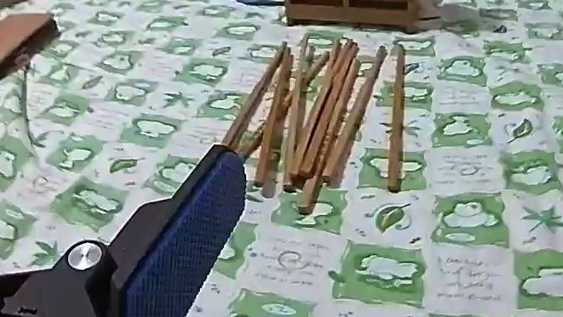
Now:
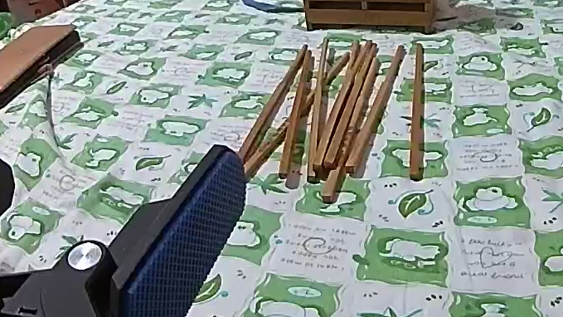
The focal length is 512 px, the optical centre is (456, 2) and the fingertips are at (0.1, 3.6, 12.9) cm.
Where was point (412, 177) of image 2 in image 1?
[390, 189]
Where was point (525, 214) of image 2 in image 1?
[504, 232]
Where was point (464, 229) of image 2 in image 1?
[442, 246]
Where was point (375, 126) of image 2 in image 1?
[353, 132]
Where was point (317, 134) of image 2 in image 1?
[294, 140]
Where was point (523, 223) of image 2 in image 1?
[502, 242]
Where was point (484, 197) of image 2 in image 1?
[463, 212]
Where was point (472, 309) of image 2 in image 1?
out of view
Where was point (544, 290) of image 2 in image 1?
[521, 314]
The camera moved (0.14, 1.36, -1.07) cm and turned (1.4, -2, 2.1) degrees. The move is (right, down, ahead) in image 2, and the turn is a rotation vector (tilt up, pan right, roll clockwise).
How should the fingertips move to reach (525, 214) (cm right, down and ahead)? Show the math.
In image 1: (504, 232)
Lens distortion: too large to triangulate
Estimated depth ≈ 27.6 cm
Right of the camera ≈ 4.0 cm
Down from the camera ≈ 12.3 cm
From the fingertips = (right, down, depth) − fingertips = (4.0, 12.3, 27.6) − (0.1, 3.6, 12.9) = (3.9, 8.7, 14.7) cm
Between the fingers? no
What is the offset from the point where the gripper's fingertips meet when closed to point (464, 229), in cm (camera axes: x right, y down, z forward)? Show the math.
In image 1: (442, 246)
Lens distortion: too large to triangulate
Estimated depth ≈ 26.4 cm
Right of the camera ≈ 0.4 cm
Down from the camera ≈ 12.6 cm
From the fingertips = (right, down, depth) − fingertips = (0.4, 12.6, 26.4) − (0.1, 3.6, 12.9) = (0.3, 9.0, 13.5) cm
Between the fingers? no
